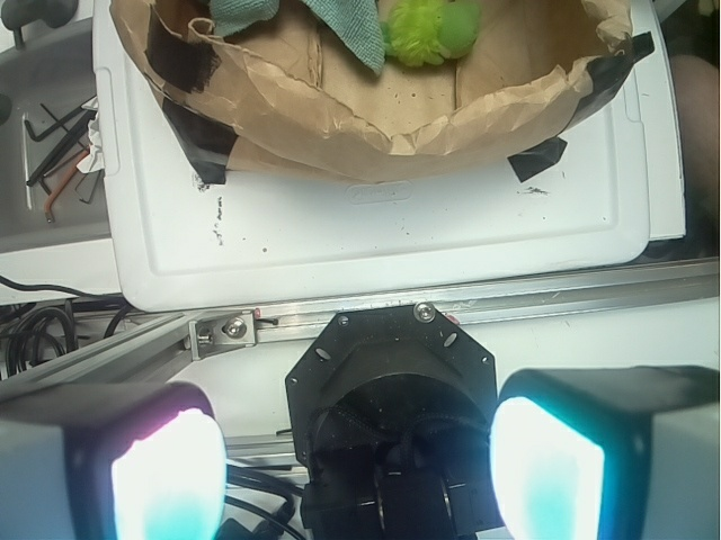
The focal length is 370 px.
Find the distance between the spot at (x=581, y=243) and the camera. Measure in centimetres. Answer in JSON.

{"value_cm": 27.5}

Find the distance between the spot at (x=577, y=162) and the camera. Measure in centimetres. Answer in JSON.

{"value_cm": 27.7}

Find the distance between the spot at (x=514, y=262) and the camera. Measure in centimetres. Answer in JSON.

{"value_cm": 27.5}

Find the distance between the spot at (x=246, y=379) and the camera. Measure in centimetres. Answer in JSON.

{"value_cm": 27.4}

